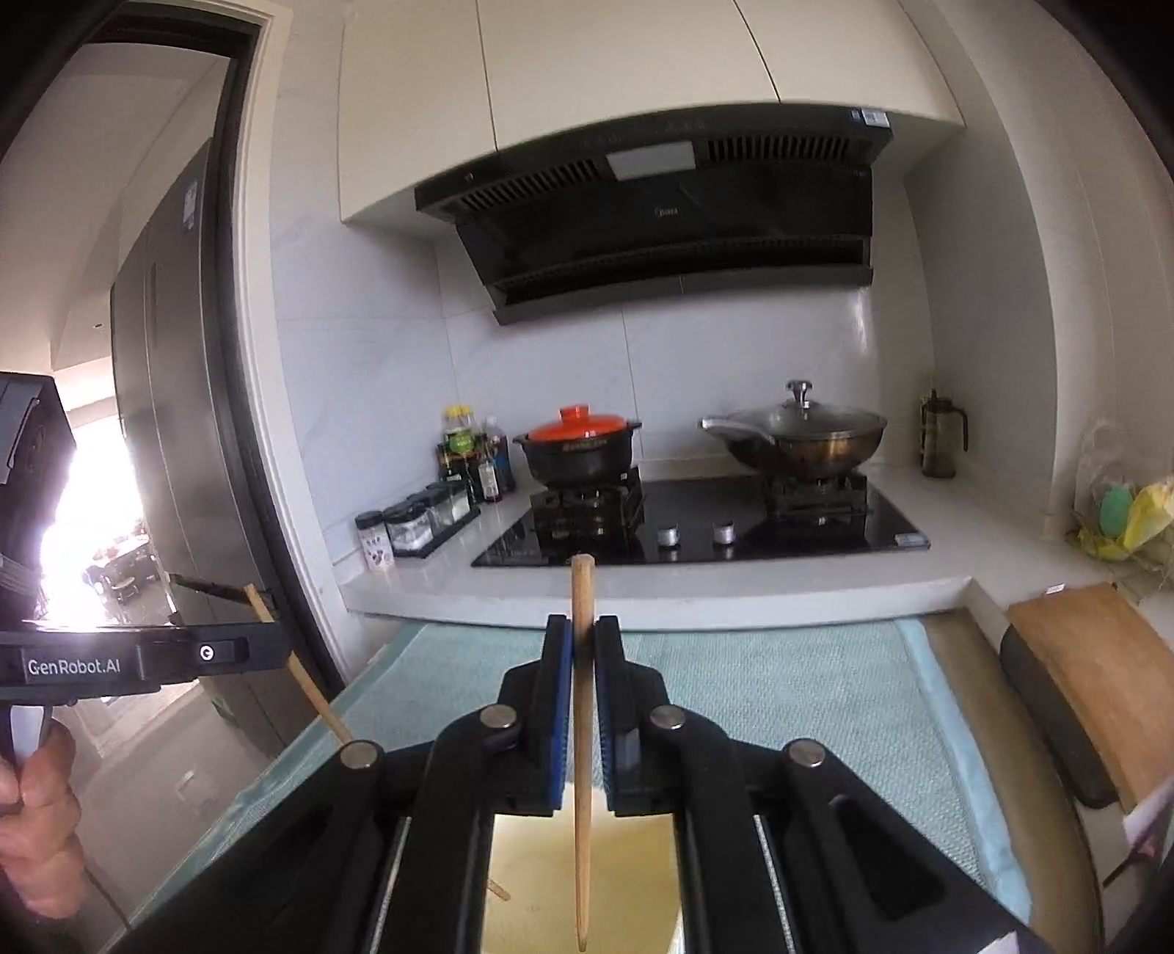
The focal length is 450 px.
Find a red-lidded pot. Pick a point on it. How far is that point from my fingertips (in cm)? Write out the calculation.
Where the fingertips would meet: at (584, 632), depth: about 12.9 cm
Red-lidded pot: at (585, 448), depth: about 79.3 cm
Ahead = object depth - fingertip depth = 79.3 - 12.9 = 66.4 cm
Right of the fingertips: about 0.7 cm
Down from the fingertips: about -14.1 cm
Distance = sqrt(ahead^2 + right^2 + down^2) = sqrt(66.4^2 + 0.7^2 + (-14.1)^2) = 67.9 cm
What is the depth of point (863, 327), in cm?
84.8
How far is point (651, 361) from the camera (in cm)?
102.9
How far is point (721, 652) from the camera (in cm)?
52.0
